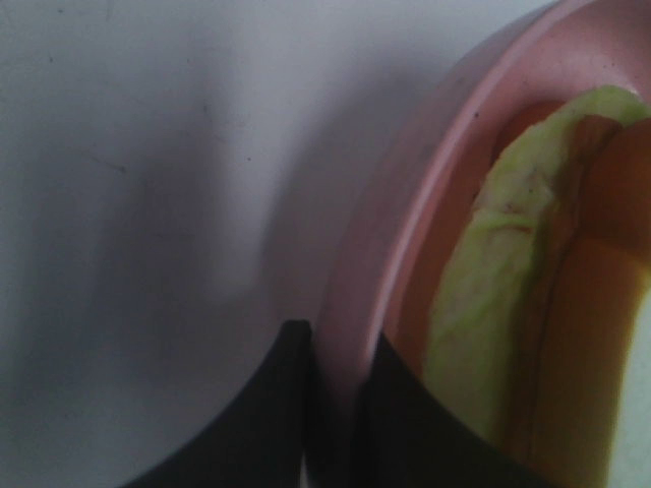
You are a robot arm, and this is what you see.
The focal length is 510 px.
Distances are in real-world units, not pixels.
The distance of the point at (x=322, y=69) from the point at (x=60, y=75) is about 8.5 cm.
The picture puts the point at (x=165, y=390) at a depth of 14.5 cm.
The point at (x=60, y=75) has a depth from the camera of 12.7 cm.
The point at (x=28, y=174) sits 12.3 cm from the camera.
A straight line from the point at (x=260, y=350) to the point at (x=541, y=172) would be 10.0 cm long.
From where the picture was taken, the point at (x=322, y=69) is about 18.0 cm away.
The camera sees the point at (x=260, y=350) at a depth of 16.5 cm.
